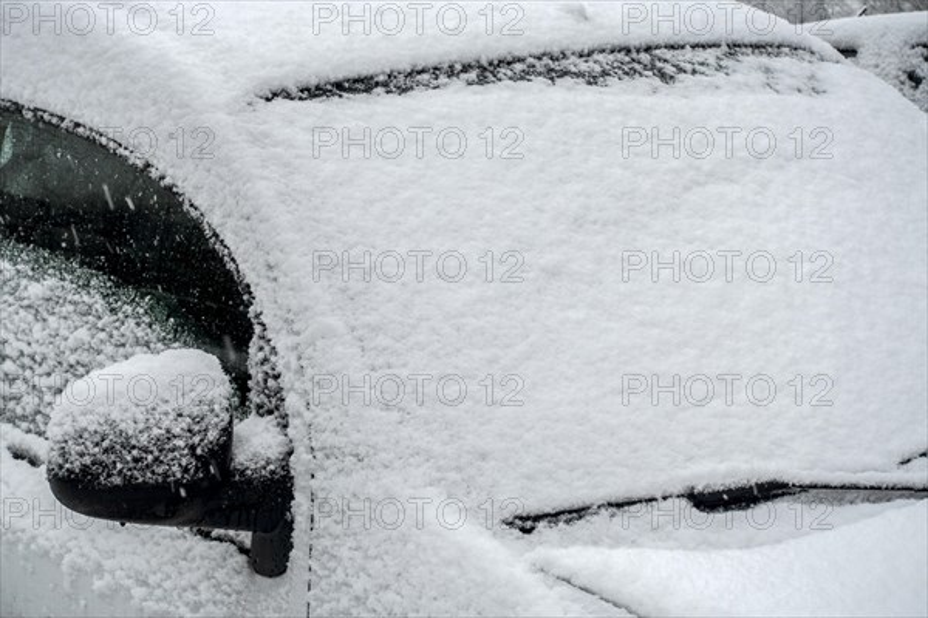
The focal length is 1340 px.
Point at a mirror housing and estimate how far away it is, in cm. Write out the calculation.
Pixel: (169, 455)
Opposite edges: (61, 402), (290, 516)
Size in the image = sqrt((290 - 61)^2 + (516 - 402)^2) = 256 px
Real size: about 25.0 cm
Depth = focal length * real size / size in the image = 1340 * 25.0 / 256 = 130.9 cm
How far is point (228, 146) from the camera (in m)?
1.504
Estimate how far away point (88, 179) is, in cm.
165.0
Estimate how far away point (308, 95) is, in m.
1.576
